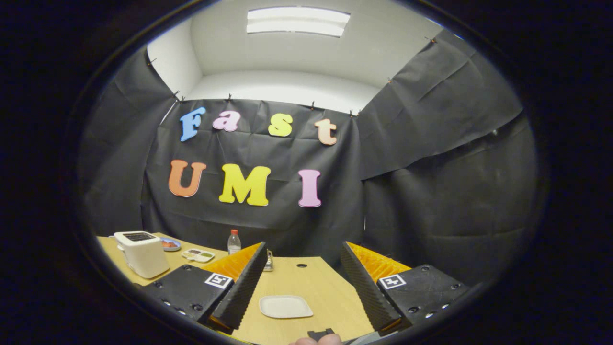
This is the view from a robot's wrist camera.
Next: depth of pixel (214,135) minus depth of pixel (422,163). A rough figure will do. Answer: Around 15 inches
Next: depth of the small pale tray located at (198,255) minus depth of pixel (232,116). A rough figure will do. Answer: Around -23 inches
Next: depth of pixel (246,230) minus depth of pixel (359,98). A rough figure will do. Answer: Around -34 inches
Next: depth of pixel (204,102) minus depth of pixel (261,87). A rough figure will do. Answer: Around -19 inches
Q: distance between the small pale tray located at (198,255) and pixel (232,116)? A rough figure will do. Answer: Around 47 inches
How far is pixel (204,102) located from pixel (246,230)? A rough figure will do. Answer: Around 54 inches
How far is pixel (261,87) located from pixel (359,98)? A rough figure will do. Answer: Around 51 inches
